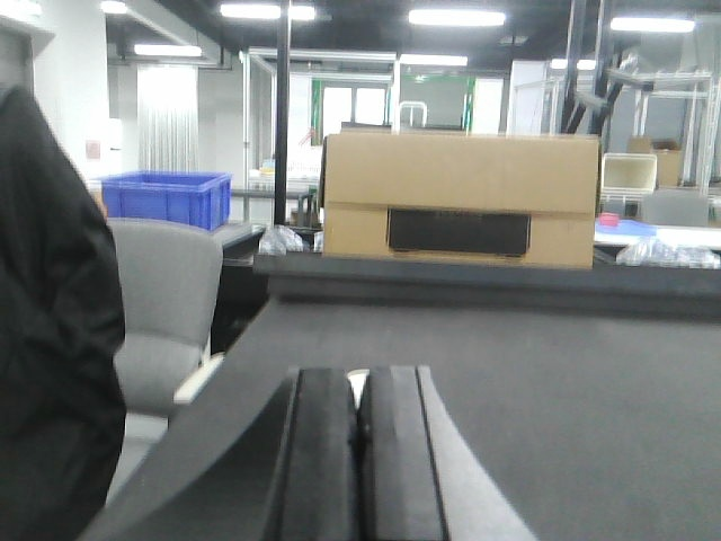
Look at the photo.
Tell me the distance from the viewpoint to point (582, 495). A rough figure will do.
44 centimeters.
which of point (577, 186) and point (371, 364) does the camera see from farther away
Point (577, 186).
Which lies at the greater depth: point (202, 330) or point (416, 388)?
Point (202, 330).
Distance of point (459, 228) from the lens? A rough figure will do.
98 centimeters.
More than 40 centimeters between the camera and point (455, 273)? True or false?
True.
